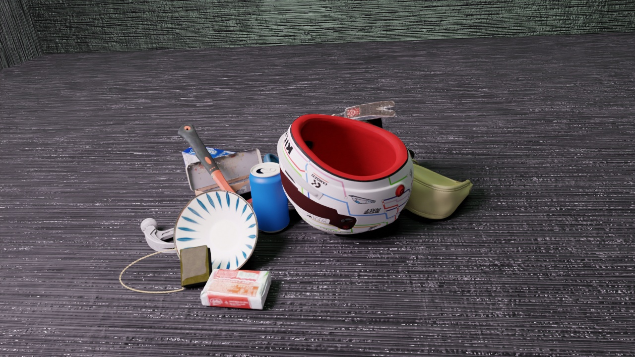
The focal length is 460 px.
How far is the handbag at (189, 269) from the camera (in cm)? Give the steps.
Opposite edges: (118, 278), (211, 265)
Physical size ≈ 18.3 cm
Apparent size = √((211 - 118)² + (278 - 265)²) = 94 px
Distance = focal length × physical size / apparent size = 460 × 18.3 / 94 = 89.6 cm
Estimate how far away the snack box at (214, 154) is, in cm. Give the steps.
Opposite edges: (184, 165), (234, 152)
Physical size ≈ 14.9 cm
Apparent size = √((234 - 184)² + (165 - 152)²) = 52 px
Distance = focal length × physical size / apparent size = 460 × 14.9 / 52 = 131.8 cm
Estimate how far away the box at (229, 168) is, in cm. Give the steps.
Opposite edges: (187, 178), (262, 160)
Physical size ≈ 19.8 cm
Apparent size = √((262 - 187)² + (178 - 160)²) = 77 px
Distance = focal length × physical size / apparent size = 460 × 19.8 / 77 = 118.3 cm
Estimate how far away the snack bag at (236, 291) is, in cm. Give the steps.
Opposite edges: (203, 287), (268, 291)
Physical size ≈ 12.0 cm
Apparent size = √((268 - 203)² + (291 - 287)²) = 65 px
Distance = focal length × physical size / apparent size = 460 × 12.0 / 65 = 84.9 cm
